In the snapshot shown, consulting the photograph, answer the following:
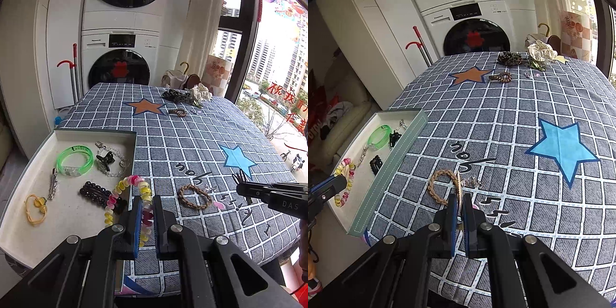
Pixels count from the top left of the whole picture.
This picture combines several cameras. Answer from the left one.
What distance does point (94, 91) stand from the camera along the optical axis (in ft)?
1.891

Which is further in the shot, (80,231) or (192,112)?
(192,112)

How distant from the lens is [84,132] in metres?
0.306

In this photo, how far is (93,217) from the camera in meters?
0.193

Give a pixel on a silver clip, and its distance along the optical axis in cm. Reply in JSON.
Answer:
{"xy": [52, 186], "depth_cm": 21.0}

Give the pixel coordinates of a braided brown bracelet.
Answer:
[195, 197]

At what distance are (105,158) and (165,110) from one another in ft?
0.985

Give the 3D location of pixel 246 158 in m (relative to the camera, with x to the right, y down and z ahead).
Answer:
(0.268, 0.009, 0.364)

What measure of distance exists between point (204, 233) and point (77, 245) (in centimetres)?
20.2

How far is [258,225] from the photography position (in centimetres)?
21.2

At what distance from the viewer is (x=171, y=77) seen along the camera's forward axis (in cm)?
100.7

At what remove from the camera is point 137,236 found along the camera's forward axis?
0.074 metres

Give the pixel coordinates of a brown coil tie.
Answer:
(178, 112)

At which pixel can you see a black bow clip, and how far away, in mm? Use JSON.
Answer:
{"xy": [104, 161], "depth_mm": 260}

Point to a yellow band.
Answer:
(36, 209)

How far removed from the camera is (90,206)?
0.673 feet

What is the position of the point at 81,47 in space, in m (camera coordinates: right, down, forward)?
(-0.492, -0.760, 0.734)

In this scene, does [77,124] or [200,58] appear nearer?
[77,124]

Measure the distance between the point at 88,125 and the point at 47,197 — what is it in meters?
0.236

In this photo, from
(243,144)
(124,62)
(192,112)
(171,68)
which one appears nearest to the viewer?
(243,144)

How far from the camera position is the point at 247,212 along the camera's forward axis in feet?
0.755

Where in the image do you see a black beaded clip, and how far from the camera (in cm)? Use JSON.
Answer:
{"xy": [95, 193], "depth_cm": 21.7}
